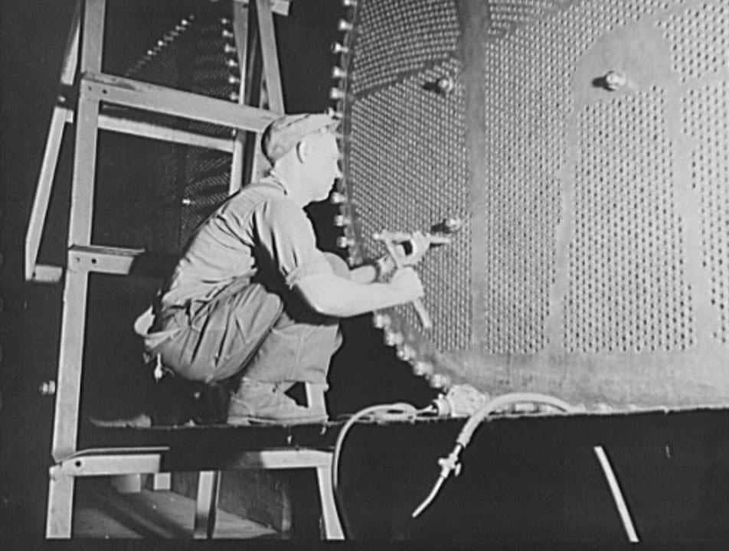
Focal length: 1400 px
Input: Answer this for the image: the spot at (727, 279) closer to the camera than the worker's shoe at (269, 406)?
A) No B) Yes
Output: B
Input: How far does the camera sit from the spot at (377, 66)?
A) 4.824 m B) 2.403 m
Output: A
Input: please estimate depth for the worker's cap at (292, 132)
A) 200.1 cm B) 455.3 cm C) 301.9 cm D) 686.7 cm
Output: B
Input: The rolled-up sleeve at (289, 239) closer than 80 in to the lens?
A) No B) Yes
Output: A
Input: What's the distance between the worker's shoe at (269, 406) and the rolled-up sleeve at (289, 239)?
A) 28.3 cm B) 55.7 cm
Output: B
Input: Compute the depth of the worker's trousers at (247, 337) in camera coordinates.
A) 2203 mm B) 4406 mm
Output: B
